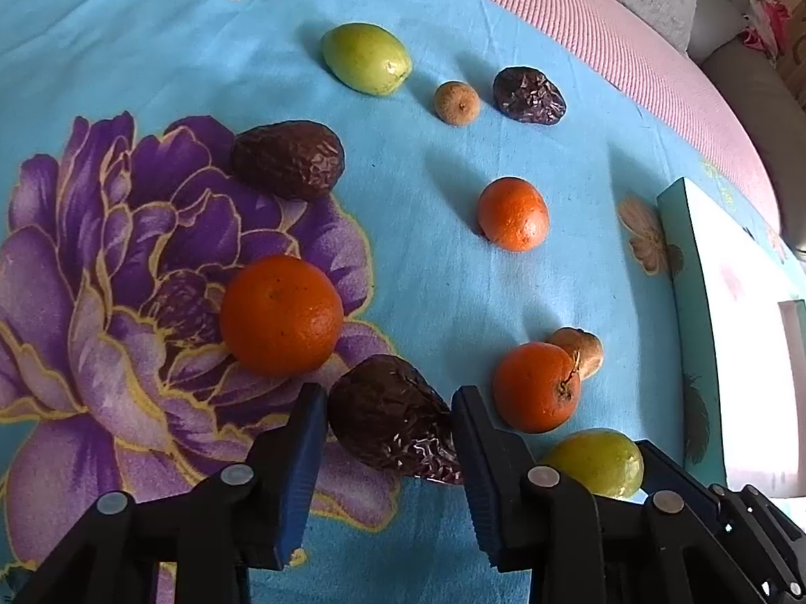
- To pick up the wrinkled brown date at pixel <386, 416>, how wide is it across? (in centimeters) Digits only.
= 2.9
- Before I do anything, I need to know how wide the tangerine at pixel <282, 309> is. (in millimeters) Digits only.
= 37
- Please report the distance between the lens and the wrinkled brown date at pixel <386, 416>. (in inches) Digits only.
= 4.4
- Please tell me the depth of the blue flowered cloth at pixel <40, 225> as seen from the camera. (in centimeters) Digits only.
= 11.9
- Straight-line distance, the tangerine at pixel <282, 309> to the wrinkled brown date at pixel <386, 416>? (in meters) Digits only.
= 0.042
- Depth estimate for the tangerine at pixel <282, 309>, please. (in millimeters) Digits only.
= 118
